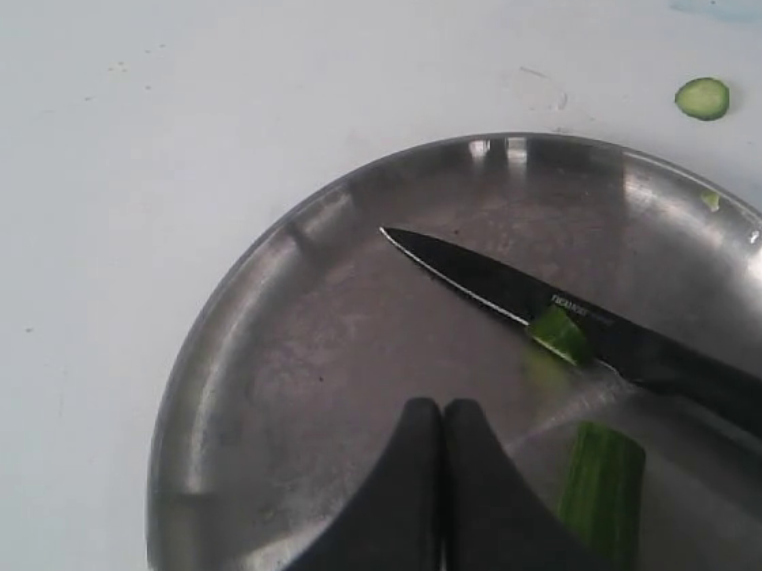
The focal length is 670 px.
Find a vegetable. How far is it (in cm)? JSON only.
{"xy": [600, 503], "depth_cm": 22.7}
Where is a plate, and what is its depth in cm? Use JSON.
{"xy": [304, 358], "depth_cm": 26.8}
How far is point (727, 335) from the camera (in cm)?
26.0
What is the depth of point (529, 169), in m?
0.300
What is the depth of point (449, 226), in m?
0.297
